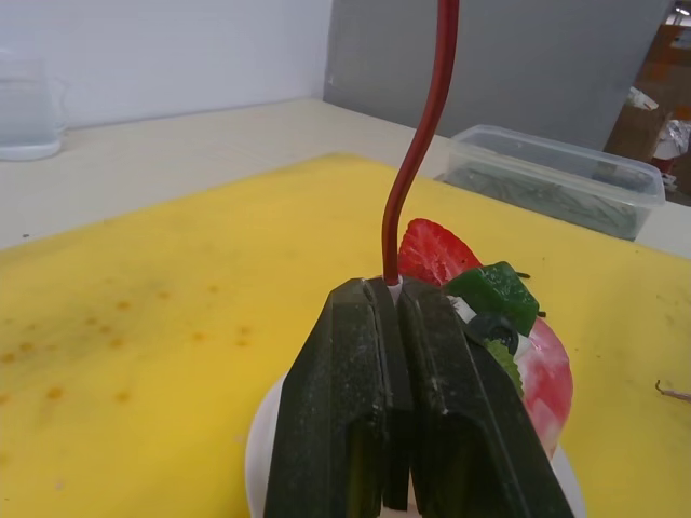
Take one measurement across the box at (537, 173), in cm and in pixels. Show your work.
Actual size ≈ 19.9 cm
Edge pixels: (451, 149), (657, 207)
Size in pixels = sqrt((657 - 451)^2 + (207 - 149)^2) = 214 px
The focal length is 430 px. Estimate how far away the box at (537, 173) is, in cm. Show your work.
Depth = focal length * actual size / size in pixels = 430 * 19.9 / 214 = 40.0 cm
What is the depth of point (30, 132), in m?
0.405
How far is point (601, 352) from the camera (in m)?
0.245
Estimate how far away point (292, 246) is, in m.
0.307
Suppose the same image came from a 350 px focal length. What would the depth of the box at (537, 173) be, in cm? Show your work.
Depth = focal length * actual size / size in pixels = 350 * 19.9 / 214 = 32.5 cm
